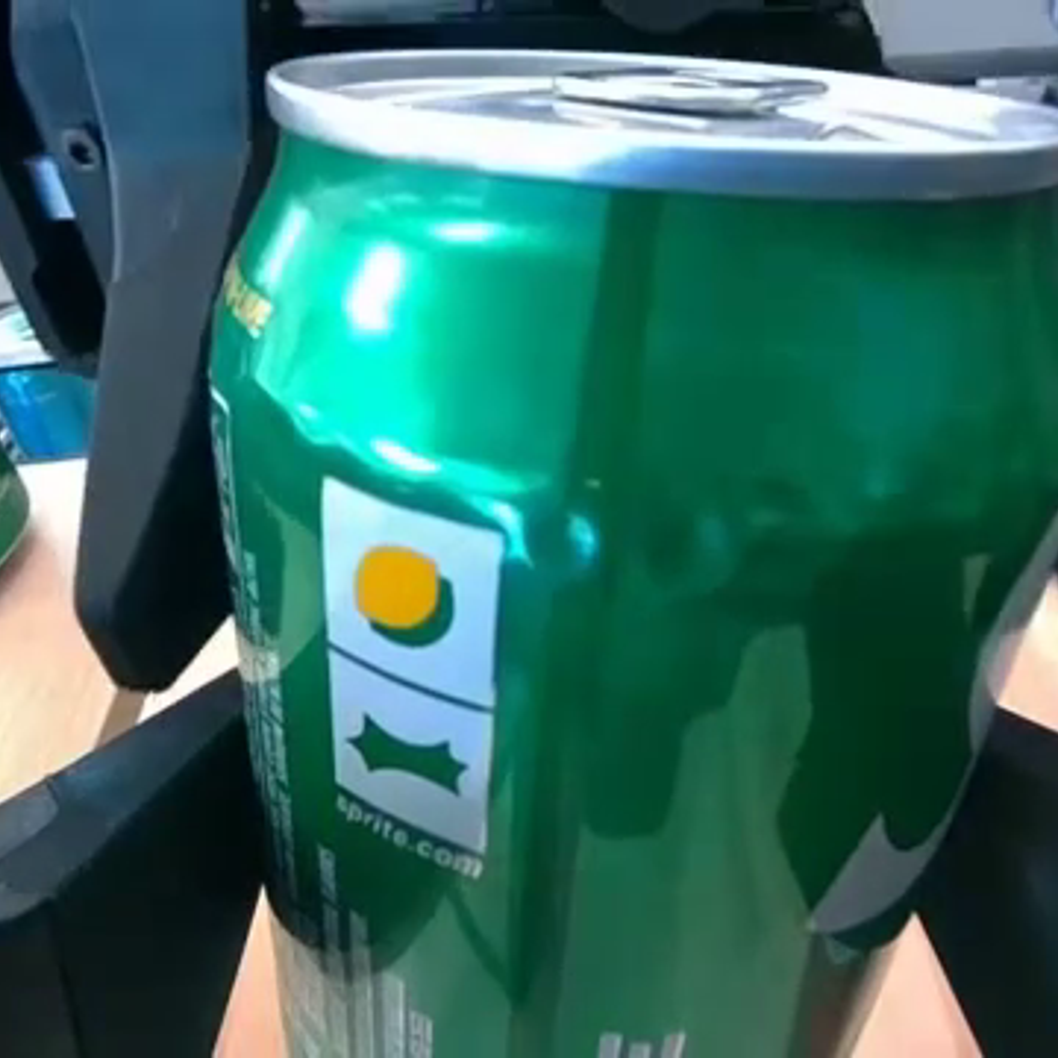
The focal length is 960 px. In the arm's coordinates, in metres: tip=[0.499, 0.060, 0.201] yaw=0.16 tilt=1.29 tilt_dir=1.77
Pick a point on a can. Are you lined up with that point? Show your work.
Can: at (645, 530)
Spot straight below the gripper: (578, 704)
Gap right in the image ≈ 0.006 m
Gap up in the image ≈ -0.033 m (measured in the arm's xy plane; from this camera angle, the point appears above the landing spot)
Image right, in the arm's axes = (cos(yaw), sin(yaw)) = (cos(0.16), sin(0.16)) = (0.987, 0.159)
Image up, in the arm's axes = (-sin(yaw), cos(yaw)) = (-0.159, 0.987)
Move = gap right × image right + gap up × image up = 0.006 × (0.987, 0.159) + (-0.033) × (-0.159, 0.987) = (0.011, -0.032) m
Target = tip + move = (0.499, 0.060) + (0.011, -0.032) = (0.510, 0.028) m
Distance to move = √(0.011² + (-0.032)²) = 0.034 m
Lined up (within 0.02 m)? 0.034 ≥ 0.02, so no
